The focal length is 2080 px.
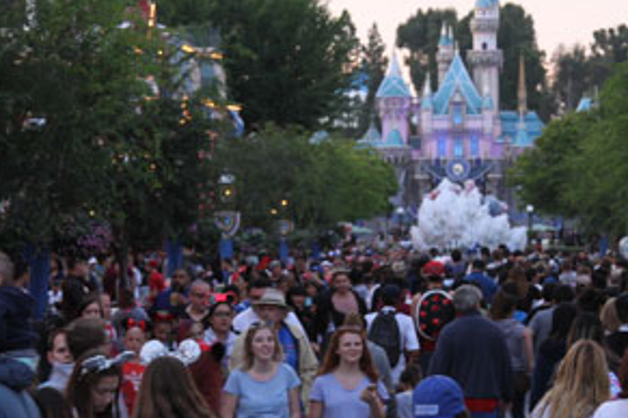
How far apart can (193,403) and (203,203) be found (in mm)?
36423

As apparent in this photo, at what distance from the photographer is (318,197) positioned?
70195mm

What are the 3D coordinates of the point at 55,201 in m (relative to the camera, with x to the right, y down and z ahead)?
(-3.93, -0.12, 31.93)

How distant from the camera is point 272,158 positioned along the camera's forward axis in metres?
60.1

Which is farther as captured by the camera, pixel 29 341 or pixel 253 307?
pixel 253 307

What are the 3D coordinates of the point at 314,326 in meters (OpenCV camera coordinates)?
(0.00, 1.15, 20.45)

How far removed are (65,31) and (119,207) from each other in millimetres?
5973

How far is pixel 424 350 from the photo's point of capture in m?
19.6

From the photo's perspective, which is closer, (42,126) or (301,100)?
(42,126)

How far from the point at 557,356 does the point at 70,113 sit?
16.8m

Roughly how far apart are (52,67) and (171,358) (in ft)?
72.5

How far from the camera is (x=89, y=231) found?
3544 centimetres

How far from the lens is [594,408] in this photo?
10003 millimetres

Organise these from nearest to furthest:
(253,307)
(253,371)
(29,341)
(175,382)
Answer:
1. (29,341)
2. (175,382)
3. (253,371)
4. (253,307)

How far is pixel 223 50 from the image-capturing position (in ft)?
216

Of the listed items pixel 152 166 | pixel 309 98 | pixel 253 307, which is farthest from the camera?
pixel 309 98

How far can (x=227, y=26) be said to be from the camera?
70986 mm

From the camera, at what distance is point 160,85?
135 ft

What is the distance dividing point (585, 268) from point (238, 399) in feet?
67.9

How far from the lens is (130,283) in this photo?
1480 inches

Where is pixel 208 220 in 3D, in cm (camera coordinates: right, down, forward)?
(-236, 26, 4678)

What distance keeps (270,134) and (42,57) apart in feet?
110

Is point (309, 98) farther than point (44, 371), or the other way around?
point (309, 98)
